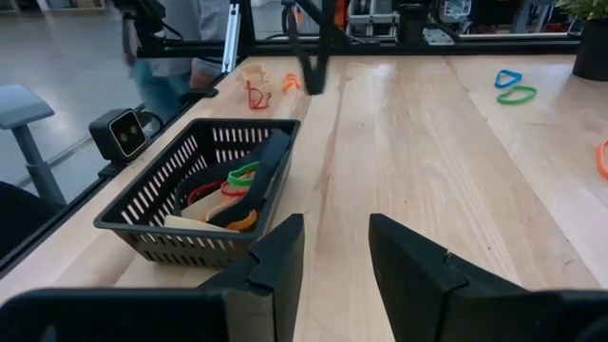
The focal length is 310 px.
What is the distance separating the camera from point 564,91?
45.2cm

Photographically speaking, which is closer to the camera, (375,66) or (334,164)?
(334,164)

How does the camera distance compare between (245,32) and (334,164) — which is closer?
(334,164)

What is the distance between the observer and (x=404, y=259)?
7.6cm

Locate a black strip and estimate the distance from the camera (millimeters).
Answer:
(271, 157), 246 millimeters

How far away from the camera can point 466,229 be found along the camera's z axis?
0.809ft

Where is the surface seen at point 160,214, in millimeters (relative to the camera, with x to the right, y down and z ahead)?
(-117, 34, 247)

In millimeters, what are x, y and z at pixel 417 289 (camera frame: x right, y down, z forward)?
(25, 27, 69)

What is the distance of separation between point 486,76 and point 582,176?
0.28 meters

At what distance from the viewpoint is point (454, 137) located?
363mm

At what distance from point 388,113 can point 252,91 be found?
0.22 meters

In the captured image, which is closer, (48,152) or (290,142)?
(290,142)

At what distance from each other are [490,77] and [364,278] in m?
0.46

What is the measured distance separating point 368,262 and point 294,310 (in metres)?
0.15

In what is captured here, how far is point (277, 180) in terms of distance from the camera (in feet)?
0.74

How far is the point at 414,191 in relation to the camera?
0.943ft

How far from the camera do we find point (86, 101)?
2.33 m

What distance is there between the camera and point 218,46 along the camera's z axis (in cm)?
69.6
